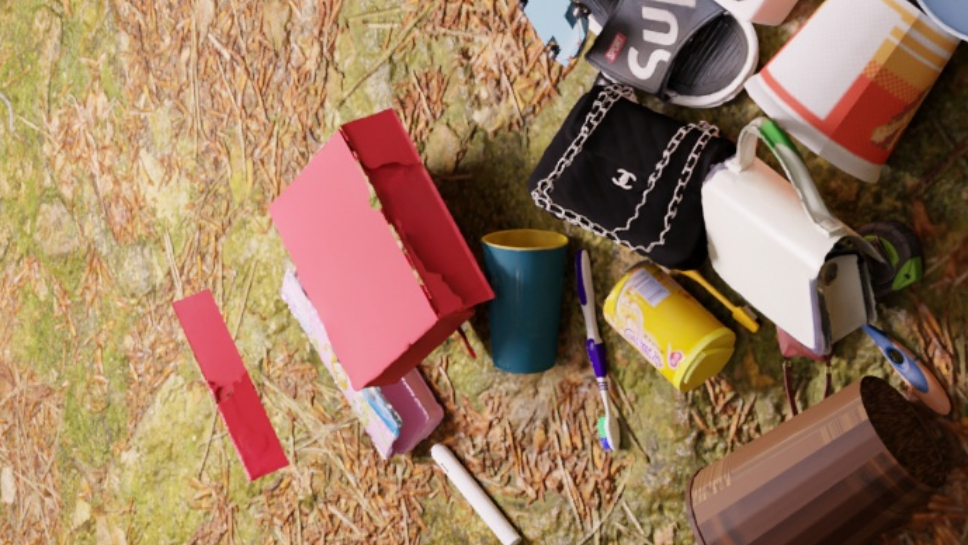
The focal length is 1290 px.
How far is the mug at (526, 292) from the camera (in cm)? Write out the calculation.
Edge pixels: (525, 228), (534, 373)
Actual size ~ 13.3 cm
Apparent size = sqrt((534 - 525)**2 + (373 - 228)**2) = 145 px
Depth = focal length * actual size / apparent size = 1290 * 13.3 / 145 = 118.3 cm
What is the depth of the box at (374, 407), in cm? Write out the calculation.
Edge pixels: (290, 266), (410, 452)
Actual size ~ 22.7 cm
Apparent size = sqrt((410 - 290)**2 + (452 - 266)**2) = 221 px
Depth = focal length * actual size / apparent size = 1290 * 22.7 / 221 = 132.5 cm
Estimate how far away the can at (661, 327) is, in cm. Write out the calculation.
Edge pixels: (618, 281), (719, 373)
Actual size ~ 11.6 cm
Apparent size = sqrt((719 - 618)**2 + (373 - 281)**2) = 137 px
Depth = focal length * actual size / apparent size = 1290 * 11.6 / 137 = 109.2 cm
